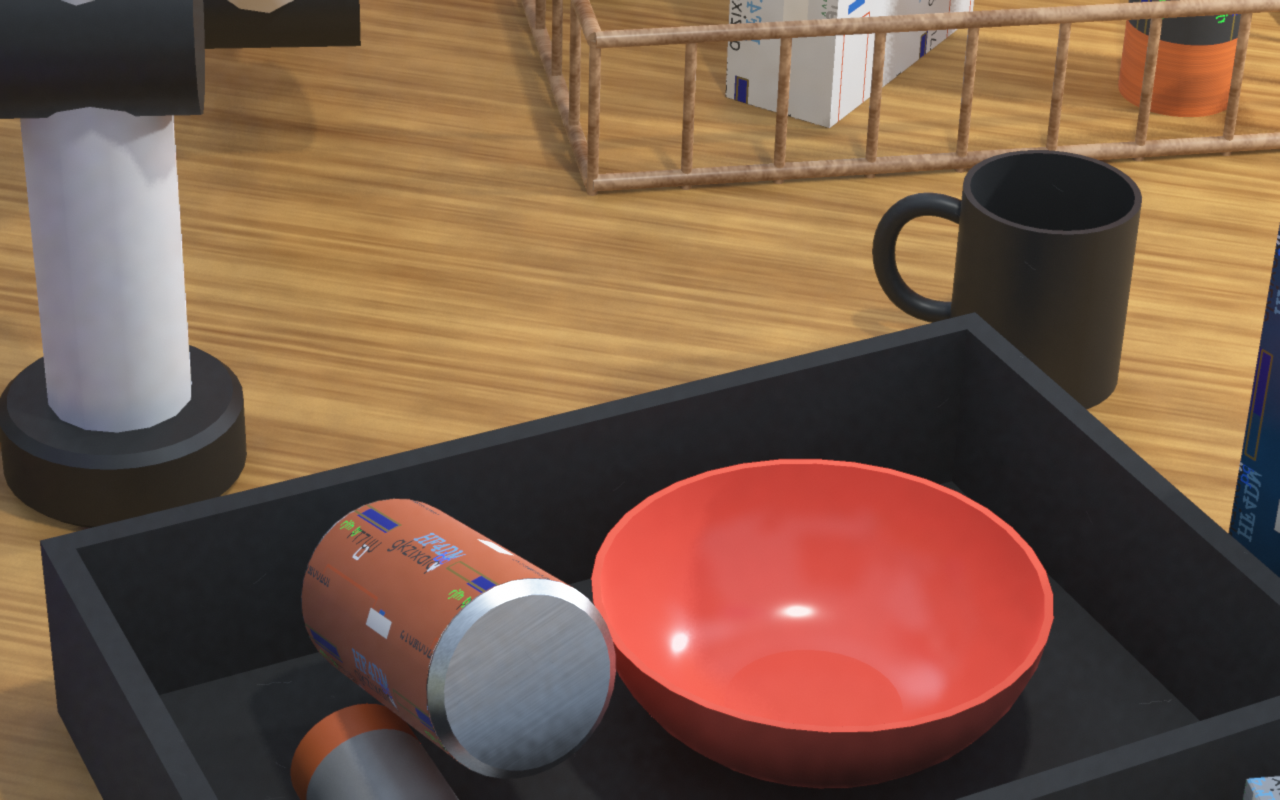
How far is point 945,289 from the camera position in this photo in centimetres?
130.4

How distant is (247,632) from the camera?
1.040m

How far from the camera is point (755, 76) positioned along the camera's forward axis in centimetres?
144.6

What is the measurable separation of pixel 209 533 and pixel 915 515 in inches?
10.26

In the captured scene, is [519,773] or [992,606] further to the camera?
[992,606]

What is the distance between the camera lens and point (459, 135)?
4.660ft

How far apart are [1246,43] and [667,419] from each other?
1.499 feet

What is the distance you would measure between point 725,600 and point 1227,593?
18.5 cm

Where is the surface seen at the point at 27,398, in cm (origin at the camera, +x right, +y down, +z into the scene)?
(-24.3, -0.1, 114.2)

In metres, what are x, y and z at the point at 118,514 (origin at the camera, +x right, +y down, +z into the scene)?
(-0.203, 0.045, 1.119)

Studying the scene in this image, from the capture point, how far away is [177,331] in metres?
1.120

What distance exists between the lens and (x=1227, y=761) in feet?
3.033

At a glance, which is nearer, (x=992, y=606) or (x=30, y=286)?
(x=992, y=606)

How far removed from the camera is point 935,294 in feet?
4.265

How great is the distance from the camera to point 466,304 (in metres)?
1.282

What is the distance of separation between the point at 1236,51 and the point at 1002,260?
276 millimetres

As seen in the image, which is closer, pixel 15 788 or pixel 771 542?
pixel 15 788
